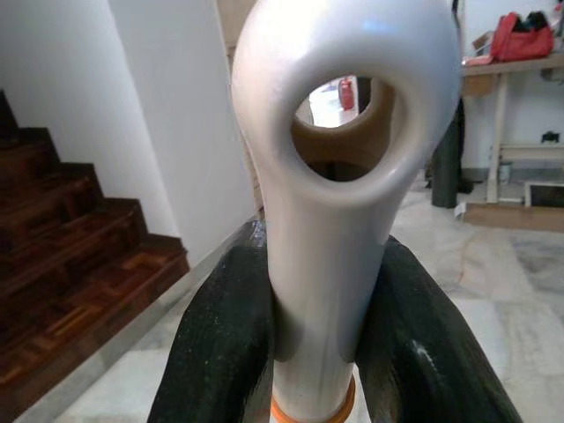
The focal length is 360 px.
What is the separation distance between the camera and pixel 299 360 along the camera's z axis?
77 millimetres

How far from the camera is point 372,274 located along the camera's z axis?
0.215ft

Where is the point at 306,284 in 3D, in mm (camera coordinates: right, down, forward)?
(3, 13, 62)

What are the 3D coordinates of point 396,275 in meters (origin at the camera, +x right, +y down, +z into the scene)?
(0.022, 0.013, 0.072)

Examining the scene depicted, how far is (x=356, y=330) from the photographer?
74 millimetres

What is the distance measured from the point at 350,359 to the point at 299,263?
37 millimetres

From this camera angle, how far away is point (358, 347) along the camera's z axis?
81 millimetres

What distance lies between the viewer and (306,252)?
59mm

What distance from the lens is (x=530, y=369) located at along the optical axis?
946mm

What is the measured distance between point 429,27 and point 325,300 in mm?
55

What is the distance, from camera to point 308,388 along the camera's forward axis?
0.281 ft

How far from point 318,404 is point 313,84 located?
0.078m

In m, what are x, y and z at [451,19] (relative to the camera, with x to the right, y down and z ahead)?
(0.035, -0.040, 0.075)

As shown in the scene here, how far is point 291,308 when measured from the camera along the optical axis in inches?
2.62

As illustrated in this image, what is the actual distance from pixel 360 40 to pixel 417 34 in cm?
1.1

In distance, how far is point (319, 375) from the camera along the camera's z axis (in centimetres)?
8.2
